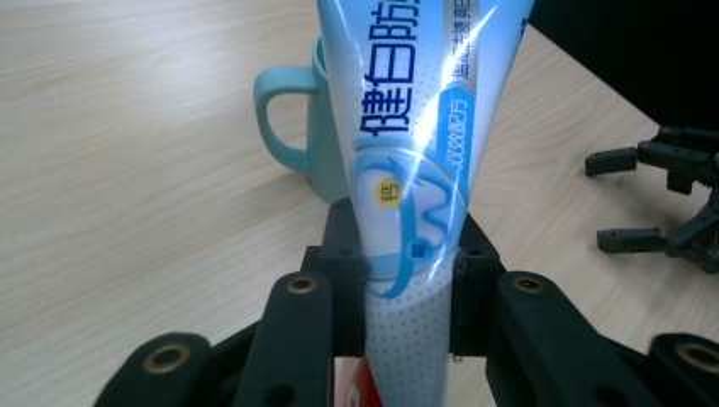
Pick the farther one: the tube at (411, 160) or the spot at (311, 377). tube at (411, 160)
Pick the farther one: the spot at (392, 202) or the spot at (133, 226). spot at (133, 226)
Pick the farther one: the spot at (202, 204) or the spot at (319, 61). spot at (202, 204)
Pick the farther one: the spot at (29, 111) or the spot at (172, 343). spot at (29, 111)
How far from the tube at (411, 160) is the spot at (392, 202) in cm? Round it. Number only. 1
